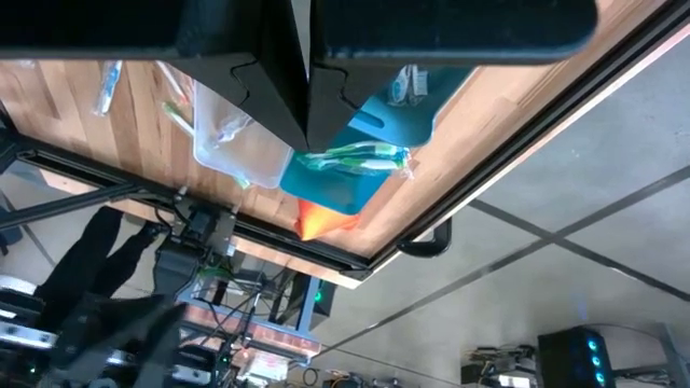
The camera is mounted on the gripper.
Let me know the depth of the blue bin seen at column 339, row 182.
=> about 557 millimetres
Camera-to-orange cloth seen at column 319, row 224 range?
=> about 590 millimetres
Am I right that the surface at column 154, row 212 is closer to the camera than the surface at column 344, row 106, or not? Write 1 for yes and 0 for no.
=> 0
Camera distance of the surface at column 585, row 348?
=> about 2751 millimetres
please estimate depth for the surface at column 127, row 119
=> about 558 millimetres
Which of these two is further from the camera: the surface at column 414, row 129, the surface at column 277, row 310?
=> the surface at column 277, row 310
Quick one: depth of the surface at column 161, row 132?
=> about 569 millimetres
